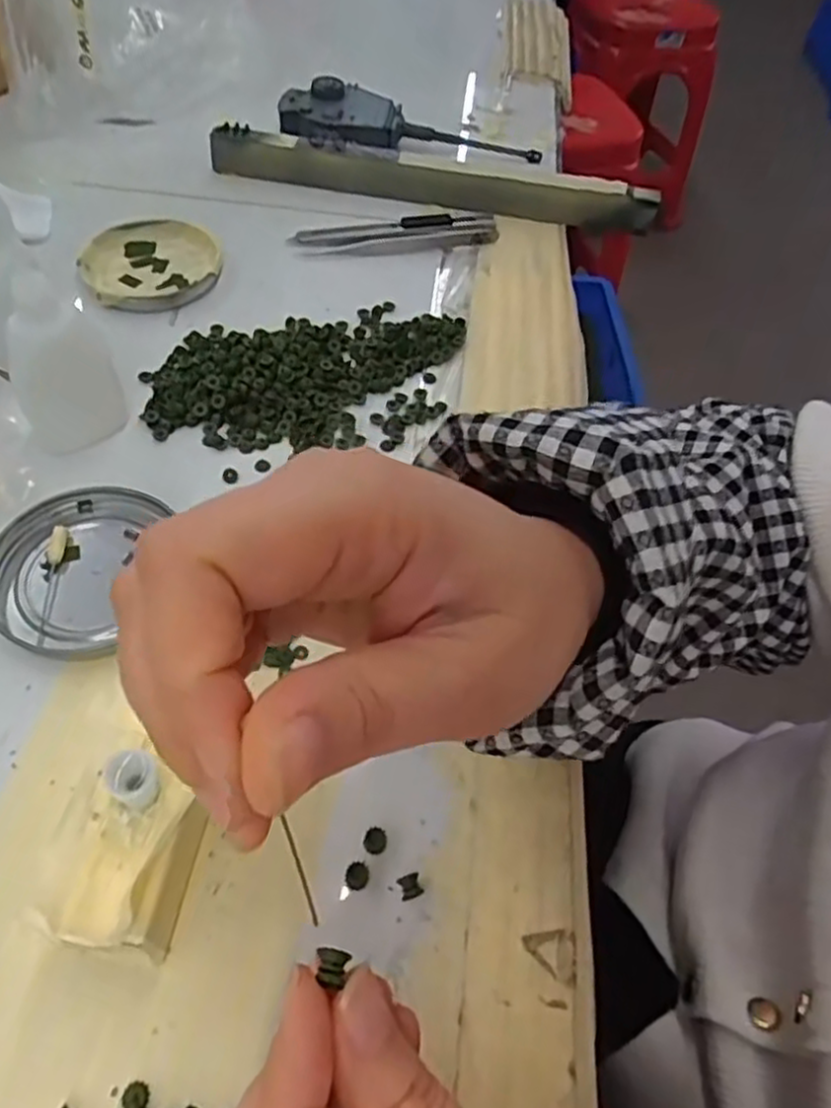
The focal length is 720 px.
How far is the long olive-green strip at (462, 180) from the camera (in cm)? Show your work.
Opposite edges: (210, 146), (656, 214)
Actual size ~ 29.8 cm
Size in pixels = sqrt((656 - 210)**2 + (214 - 146)**2) = 451 px
Distance from the camera = focal length * actual size / size in pixels = 720 * 29.8 / 451 = 47.6 cm
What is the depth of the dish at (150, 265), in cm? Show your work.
Opposite edges: (78, 273), (222, 259)
Actual size ~ 8.5 cm
Size in pixels = sqrt((222 - 78)**2 + (273 - 259)**2) = 145 px
Distance from the camera = focal length * actual size / size in pixels = 720 * 8.5 / 145 = 42.2 cm
